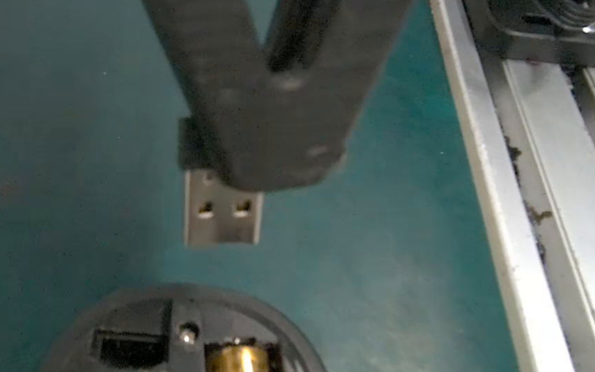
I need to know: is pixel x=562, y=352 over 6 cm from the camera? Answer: yes
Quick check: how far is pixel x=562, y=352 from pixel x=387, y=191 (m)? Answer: The estimated distance from pixel x=387, y=191 to pixel x=562, y=352 is 0.060 m.
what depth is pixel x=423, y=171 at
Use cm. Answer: Pixel x=423, y=171 sits 16.8 cm from the camera.
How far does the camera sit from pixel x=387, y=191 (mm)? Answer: The distance between the lens and pixel x=387, y=191 is 159 mm.
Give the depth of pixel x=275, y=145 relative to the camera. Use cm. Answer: From the lens, pixel x=275, y=145 is about 6.3 cm away.
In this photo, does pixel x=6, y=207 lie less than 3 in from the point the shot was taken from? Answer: no
